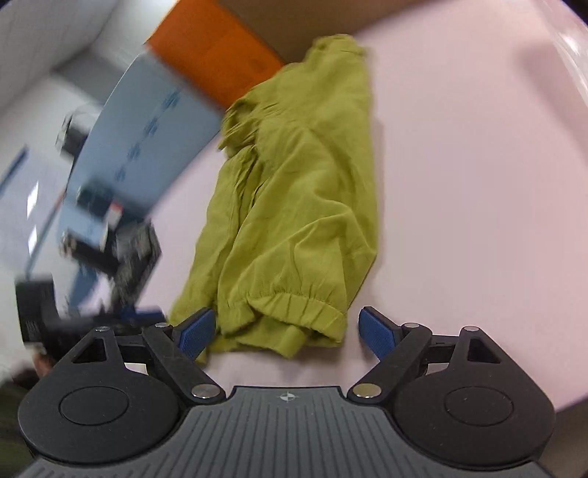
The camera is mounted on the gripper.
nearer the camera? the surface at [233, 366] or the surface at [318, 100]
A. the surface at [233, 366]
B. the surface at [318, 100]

A

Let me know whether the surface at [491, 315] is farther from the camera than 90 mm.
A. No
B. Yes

B

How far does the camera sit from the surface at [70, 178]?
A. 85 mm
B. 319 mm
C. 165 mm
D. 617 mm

D

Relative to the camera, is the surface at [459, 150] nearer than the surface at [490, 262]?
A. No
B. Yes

A

